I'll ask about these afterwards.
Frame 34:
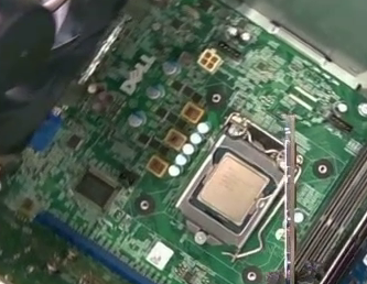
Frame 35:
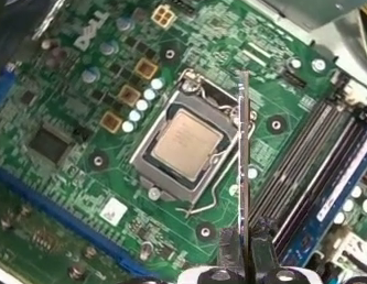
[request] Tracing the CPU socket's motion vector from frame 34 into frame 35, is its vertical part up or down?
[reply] up
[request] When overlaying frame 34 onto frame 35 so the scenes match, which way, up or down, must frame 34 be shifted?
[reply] up
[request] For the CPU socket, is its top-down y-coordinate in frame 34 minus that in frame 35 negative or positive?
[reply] positive
